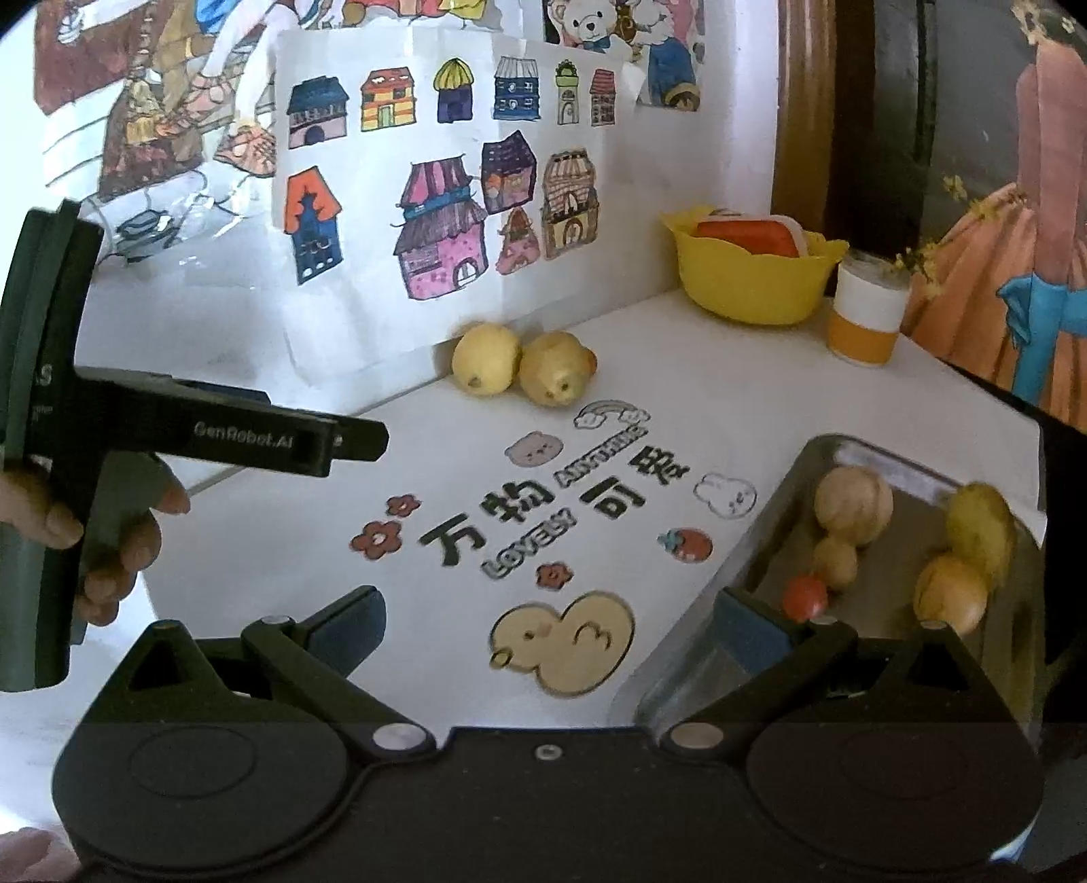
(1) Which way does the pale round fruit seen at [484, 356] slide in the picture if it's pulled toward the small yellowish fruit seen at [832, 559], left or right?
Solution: right
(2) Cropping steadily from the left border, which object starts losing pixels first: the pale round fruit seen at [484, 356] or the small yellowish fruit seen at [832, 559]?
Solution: the pale round fruit
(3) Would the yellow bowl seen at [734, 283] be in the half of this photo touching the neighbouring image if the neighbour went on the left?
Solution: no
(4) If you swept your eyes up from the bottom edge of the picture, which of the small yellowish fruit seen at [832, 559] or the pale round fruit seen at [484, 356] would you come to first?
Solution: the small yellowish fruit
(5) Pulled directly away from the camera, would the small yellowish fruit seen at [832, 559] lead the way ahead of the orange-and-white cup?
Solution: no
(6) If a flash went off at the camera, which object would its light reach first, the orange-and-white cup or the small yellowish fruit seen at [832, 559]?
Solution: the small yellowish fruit
